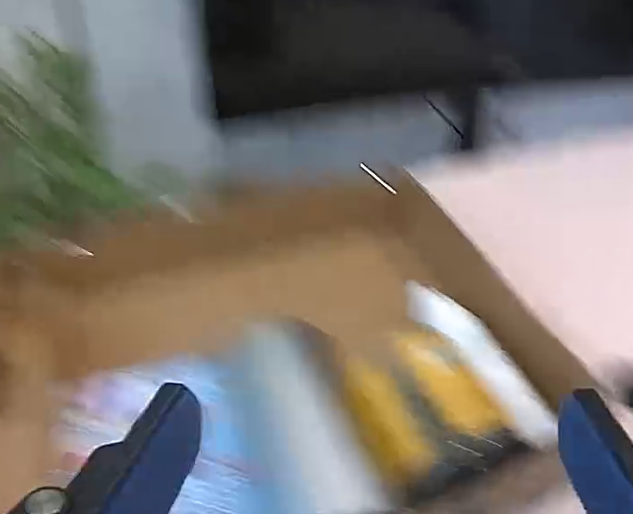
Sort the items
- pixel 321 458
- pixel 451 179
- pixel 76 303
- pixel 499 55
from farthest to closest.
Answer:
pixel 499 55 > pixel 451 179 > pixel 76 303 > pixel 321 458

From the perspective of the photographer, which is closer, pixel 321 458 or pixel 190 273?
pixel 321 458

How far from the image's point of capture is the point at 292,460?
315 mm

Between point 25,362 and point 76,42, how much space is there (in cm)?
79.1

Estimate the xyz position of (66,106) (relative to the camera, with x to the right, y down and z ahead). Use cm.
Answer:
(-52.7, -30.4, 102.3)

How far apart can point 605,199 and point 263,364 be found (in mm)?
509

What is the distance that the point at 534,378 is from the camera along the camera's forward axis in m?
0.381

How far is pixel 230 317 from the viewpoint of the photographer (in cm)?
50.5

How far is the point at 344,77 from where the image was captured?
0.888 metres

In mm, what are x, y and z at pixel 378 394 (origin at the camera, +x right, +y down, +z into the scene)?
(39, 89, 345)

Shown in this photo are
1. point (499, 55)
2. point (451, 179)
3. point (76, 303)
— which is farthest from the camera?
point (499, 55)

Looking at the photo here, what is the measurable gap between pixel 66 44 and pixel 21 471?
908mm

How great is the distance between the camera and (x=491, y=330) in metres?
0.437

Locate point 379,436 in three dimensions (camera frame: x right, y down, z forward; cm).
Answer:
(3.7, 11.2, 32.4)

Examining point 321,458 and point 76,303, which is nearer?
point 321,458

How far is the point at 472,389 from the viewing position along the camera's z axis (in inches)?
13.24

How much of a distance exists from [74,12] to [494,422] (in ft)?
3.437

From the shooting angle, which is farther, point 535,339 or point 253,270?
point 253,270

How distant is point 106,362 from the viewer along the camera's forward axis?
0.468m

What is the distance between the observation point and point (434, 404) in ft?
1.074

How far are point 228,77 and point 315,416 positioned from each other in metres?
0.671

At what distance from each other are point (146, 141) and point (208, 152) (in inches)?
5.66

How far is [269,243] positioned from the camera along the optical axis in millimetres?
543
